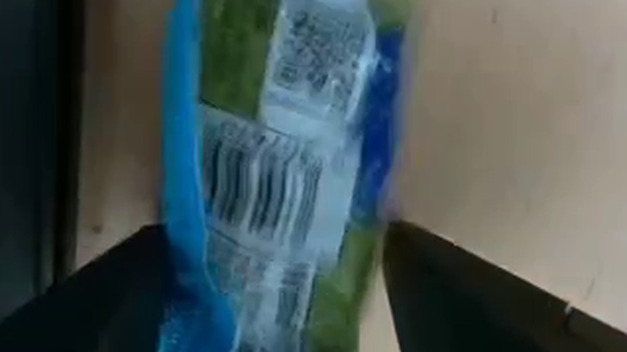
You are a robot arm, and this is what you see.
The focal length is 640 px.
(1) Which of these two is further from the camera: point column 488, row 181, the blue-and-green granola bar at column 285, row 85?
A: the blue-and-green granola bar at column 285, row 85
B: point column 488, row 181
Solution: B
(2) what is distance of point column 274, row 207 to the camera
A: 0.092 meters
B: 0.059 meters
Solution: A
(3) Give me the range from the camera to point column 114, row 162.
A: 0.306 meters
B: 0.105 meters
C: 0.524 meters
D: 0.179 meters
Solution: B
